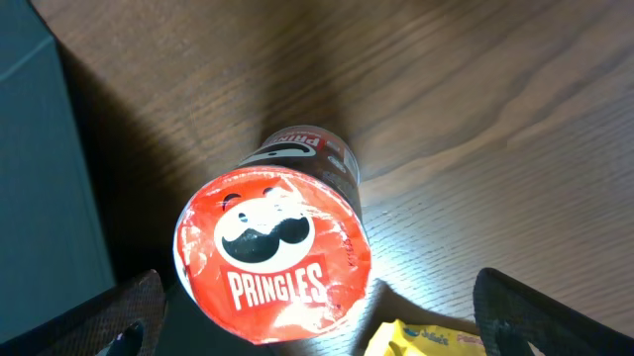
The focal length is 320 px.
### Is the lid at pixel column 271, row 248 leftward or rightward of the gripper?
left

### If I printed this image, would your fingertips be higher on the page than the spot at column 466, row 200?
no

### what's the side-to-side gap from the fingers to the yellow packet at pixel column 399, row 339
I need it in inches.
right: 2.2 inches

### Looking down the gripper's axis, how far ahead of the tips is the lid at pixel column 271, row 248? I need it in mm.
about 17 millimetres

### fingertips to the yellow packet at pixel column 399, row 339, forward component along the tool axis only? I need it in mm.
about 76 millimetres

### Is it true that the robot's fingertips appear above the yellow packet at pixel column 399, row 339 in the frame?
yes

